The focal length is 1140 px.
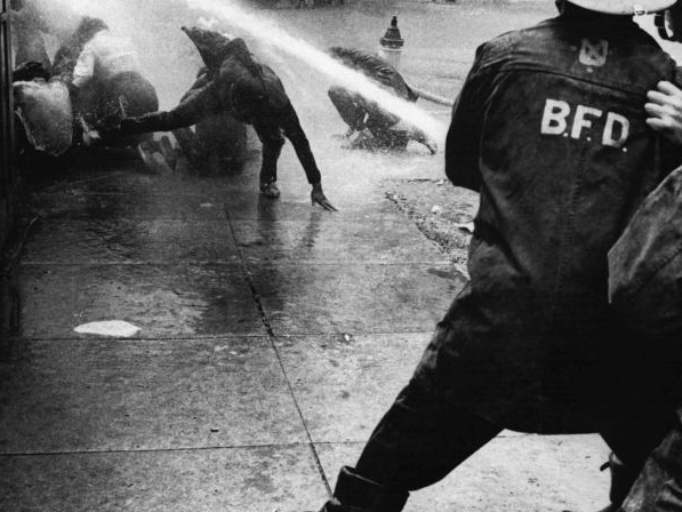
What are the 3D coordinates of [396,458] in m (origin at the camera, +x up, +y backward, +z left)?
(-0.50, -2.80, -0.14)

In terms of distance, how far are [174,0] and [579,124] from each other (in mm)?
22345

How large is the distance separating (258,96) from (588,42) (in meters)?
5.12

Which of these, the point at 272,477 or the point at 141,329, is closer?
the point at 272,477

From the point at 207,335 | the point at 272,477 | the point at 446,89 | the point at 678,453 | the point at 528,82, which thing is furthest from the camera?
the point at 446,89

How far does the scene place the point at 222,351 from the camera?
498cm

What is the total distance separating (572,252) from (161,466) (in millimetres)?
1867

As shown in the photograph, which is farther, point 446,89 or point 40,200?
point 446,89

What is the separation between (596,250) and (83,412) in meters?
2.37

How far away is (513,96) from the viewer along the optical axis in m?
2.64

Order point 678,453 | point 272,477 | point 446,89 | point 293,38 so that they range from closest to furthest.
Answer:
point 678,453 < point 272,477 < point 446,89 < point 293,38

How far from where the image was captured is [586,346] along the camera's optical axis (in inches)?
101

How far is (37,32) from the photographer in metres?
9.50

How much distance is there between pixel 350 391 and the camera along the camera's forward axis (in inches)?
182

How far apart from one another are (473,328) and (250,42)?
48.5 ft

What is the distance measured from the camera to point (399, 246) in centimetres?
682

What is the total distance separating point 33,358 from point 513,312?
2767 millimetres

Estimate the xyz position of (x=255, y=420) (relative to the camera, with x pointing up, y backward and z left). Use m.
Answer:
(-0.62, -4.30, 0.32)

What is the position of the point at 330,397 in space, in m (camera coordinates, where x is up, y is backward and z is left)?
(-0.56, -4.56, 0.04)

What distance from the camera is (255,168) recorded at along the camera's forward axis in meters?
8.56

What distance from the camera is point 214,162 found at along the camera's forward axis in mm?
8469

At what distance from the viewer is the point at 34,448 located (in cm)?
397

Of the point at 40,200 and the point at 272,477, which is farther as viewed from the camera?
the point at 40,200
